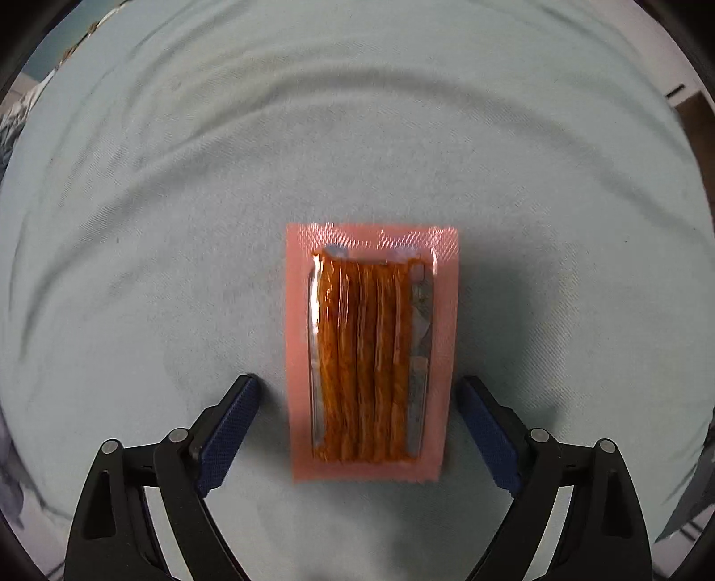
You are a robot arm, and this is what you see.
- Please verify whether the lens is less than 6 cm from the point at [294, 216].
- nope
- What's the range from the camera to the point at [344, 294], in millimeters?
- About 83 mm.
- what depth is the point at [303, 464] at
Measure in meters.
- Around 0.089 m.
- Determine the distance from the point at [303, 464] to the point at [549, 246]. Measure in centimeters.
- Approximately 12.6 cm.
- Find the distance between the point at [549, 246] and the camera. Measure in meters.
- 0.092 m from the camera.
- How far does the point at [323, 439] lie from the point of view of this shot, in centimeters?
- The depth is 8.8 cm.
